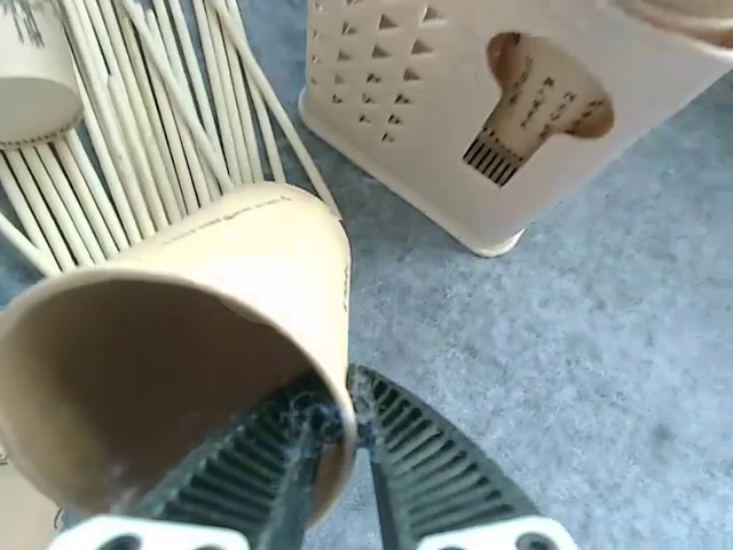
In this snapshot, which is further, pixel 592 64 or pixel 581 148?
pixel 581 148

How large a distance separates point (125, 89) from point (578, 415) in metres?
0.282

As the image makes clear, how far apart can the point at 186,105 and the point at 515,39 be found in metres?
0.170

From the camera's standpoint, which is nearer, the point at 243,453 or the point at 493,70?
the point at 243,453

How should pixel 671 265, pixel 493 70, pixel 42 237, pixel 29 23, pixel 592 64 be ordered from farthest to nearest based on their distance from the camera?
pixel 671 265 → pixel 42 237 → pixel 29 23 → pixel 493 70 → pixel 592 64

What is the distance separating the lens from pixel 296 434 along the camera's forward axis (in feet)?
0.336

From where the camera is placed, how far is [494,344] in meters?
0.267

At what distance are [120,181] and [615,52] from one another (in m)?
0.217

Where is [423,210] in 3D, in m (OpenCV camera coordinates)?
(0.023, -0.035, 0.275)

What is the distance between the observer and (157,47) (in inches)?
10.58

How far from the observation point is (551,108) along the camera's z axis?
0.590 ft

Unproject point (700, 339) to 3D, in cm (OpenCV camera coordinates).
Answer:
(17.9, 3.6, 29.0)

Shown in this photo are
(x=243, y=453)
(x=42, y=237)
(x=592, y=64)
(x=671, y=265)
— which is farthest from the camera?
(x=671, y=265)

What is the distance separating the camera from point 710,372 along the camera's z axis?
28.5 centimetres

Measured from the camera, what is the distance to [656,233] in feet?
0.996

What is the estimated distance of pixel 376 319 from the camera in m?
0.259

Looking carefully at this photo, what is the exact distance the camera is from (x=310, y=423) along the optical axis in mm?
105

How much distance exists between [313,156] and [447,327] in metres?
0.115

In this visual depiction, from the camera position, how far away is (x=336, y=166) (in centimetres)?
27.7

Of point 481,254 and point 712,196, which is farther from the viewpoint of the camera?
point 712,196

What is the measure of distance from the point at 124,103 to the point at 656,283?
0.299 metres

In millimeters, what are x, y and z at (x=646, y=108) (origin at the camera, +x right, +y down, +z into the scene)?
(79, -49, 153)

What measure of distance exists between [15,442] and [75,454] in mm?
15
